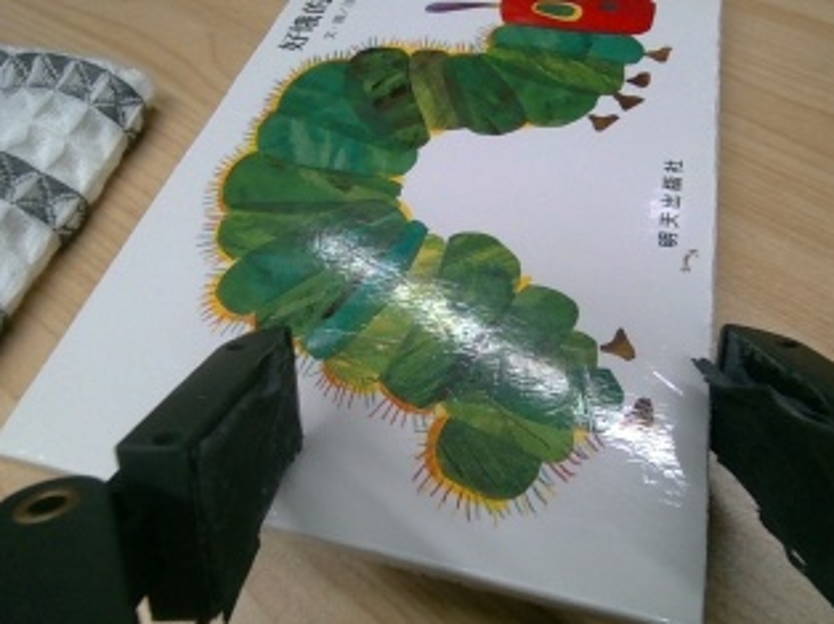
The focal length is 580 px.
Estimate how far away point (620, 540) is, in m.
0.082
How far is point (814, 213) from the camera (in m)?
0.133
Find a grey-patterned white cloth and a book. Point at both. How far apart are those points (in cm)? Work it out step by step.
Grey-patterned white cloth: pixel (17, 120), depth ≈ 17.0 cm
Book: pixel (434, 203), depth ≈ 12.7 cm
Offset in the image plane ≈ 13.0 cm
Depth offset = 17.0 − 12.7 = 4.3 cm
Straight-line distance = √(offset in the image plane² + depth offset²) = √(13.0² + 4.3²) = 13.7 cm
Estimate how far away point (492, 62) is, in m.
0.161
